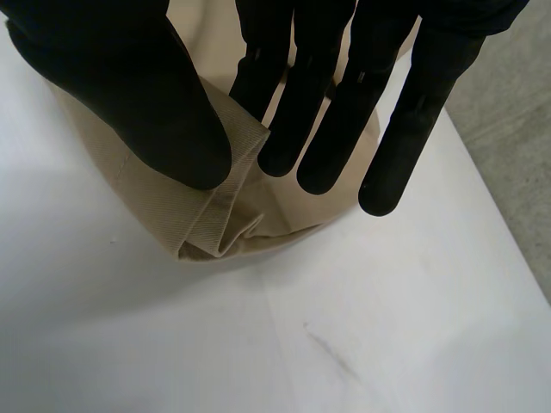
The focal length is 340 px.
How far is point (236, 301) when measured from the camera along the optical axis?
0.19 metres

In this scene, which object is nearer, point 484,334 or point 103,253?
point 103,253

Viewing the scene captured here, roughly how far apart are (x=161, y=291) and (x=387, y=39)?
15.0 cm

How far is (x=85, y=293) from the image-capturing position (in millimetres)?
157

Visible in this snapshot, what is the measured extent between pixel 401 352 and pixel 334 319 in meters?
0.06

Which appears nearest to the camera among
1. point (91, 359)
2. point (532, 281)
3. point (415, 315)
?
point (91, 359)

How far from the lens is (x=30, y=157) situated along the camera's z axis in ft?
0.55

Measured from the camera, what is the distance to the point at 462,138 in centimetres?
61.8

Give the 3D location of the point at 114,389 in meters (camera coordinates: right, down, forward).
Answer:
(-0.070, 0.082, 0.148)

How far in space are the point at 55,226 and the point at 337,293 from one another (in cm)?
16.9

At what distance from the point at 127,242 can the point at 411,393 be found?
0.21 meters

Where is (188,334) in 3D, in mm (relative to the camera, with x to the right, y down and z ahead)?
(-43, 66, 171)

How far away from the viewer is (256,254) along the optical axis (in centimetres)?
20.8

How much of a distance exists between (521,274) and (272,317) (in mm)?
465

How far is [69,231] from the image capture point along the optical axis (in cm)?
16.3

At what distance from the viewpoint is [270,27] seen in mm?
121

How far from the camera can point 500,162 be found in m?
0.57

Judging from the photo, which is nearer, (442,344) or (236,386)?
(236,386)

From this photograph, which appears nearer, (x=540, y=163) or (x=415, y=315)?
(x=415, y=315)

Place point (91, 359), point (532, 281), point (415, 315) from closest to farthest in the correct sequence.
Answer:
point (91, 359) → point (415, 315) → point (532, 281)

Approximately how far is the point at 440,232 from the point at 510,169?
0.32 meters

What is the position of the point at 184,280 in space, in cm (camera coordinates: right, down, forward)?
(-4.6, 4.1, 17.9)

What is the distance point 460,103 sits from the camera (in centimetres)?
62.4
